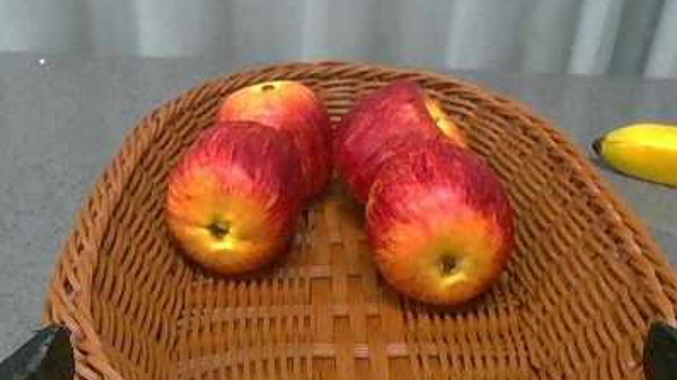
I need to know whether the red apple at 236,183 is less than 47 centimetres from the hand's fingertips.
yes
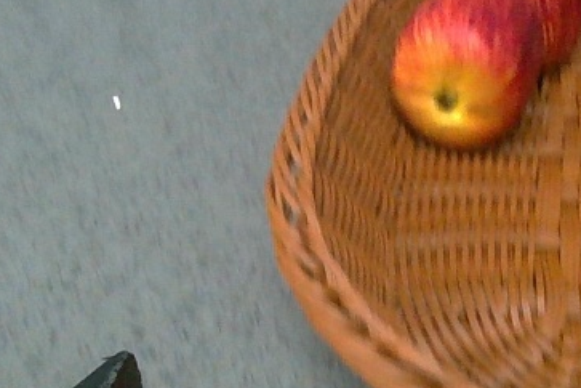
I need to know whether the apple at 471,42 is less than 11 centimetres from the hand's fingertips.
no
